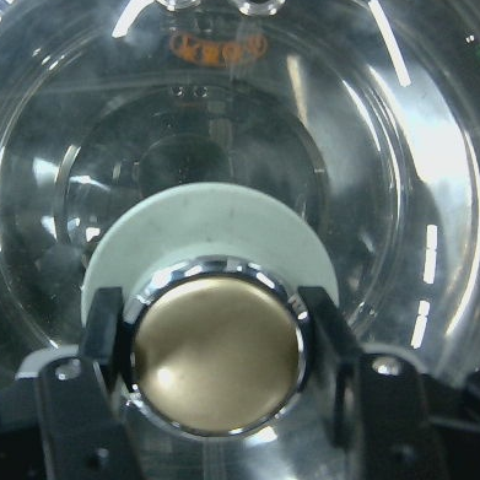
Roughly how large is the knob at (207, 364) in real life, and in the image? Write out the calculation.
Real size ≈ 3.6 cm
Edge pixels: (162, 415), (273, 292)
Size in pixels = √((273 − 162)² + (415 − 292)²) = 166 px
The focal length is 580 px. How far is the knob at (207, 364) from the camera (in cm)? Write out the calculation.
Depth = focal length × real size / size in pixels = 580 × 3.6 / 166 = 12.6 cm
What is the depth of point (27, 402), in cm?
10.2
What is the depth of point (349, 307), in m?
0.194
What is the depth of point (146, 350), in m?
0.126
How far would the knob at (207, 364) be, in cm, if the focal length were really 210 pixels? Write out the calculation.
Depth = focal length × real size / size in pixels = 210 × 3.6 / 166 = 4.6 cm
